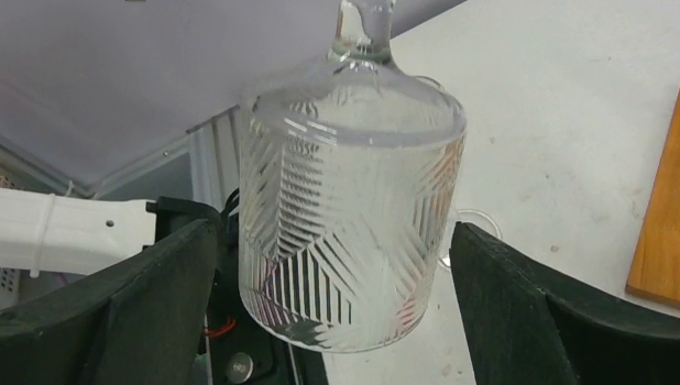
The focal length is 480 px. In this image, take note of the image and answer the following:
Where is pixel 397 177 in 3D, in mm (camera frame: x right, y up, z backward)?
(14, 4, -119)

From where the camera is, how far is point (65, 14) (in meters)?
0.54

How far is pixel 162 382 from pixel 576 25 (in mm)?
587

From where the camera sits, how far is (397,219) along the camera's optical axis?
0.12 metres

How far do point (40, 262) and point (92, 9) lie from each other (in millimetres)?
318

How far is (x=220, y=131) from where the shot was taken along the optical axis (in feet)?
2.29

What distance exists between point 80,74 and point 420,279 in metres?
0.61

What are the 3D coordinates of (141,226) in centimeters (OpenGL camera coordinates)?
(-17.1, -2.9, -41.3)

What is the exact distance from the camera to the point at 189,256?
12.4 cm

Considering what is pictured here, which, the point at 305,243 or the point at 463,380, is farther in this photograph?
the point at 463,380

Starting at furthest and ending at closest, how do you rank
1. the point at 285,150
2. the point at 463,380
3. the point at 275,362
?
the point at 275,362, the point at 463,380, the point at 285,150

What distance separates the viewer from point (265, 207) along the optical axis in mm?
129

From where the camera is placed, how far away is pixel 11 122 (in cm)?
63.0

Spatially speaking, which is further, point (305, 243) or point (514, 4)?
point (514, 4)

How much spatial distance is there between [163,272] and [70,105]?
0.63 meters

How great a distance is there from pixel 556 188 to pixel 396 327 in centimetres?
37.1

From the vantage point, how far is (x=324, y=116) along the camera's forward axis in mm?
117

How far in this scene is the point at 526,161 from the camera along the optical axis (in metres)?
0.48

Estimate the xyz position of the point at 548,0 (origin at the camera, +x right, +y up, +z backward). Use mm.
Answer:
(259, 238, -577)

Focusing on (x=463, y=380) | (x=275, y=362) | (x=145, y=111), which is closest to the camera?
(x=463, y=380)

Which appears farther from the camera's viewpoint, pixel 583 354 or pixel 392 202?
pixel 392 202

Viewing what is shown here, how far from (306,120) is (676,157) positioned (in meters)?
0.42

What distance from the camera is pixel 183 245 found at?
0.393 feet
